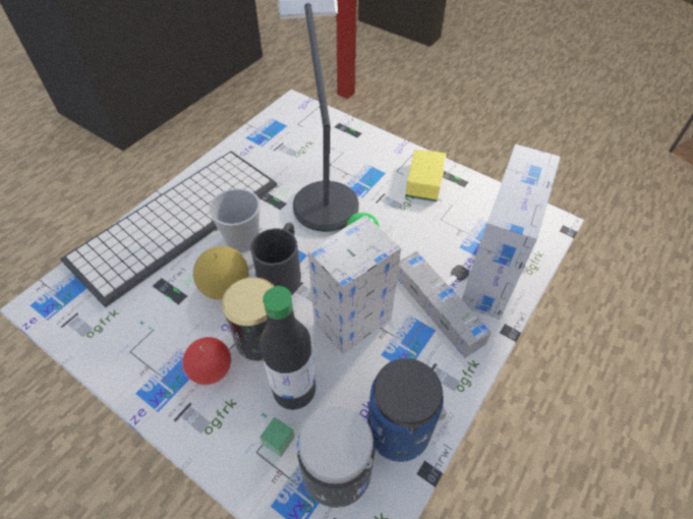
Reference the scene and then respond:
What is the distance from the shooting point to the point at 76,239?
1807mm

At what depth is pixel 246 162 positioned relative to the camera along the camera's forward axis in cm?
96.7

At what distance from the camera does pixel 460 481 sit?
1.33 metres

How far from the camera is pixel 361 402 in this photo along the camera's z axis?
0.70 meters

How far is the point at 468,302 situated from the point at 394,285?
0.15 meters

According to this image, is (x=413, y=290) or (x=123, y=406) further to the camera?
(x=413, y=290)

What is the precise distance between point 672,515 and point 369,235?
3.959 ft

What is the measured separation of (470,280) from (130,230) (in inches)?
22.11

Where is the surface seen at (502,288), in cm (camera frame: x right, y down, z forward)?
(22.0, 4.1, 72.0)

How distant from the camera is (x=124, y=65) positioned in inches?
74.65

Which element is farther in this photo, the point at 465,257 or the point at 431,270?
the point at 465,257

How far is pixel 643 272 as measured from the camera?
5.675 ft

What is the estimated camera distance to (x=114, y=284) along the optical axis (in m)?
0.80

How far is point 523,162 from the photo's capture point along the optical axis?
705mm

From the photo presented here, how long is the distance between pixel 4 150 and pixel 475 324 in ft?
7.08

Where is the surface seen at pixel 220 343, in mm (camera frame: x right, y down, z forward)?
(-171, 114, 698)

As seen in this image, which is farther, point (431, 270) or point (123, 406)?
point (431, 270)
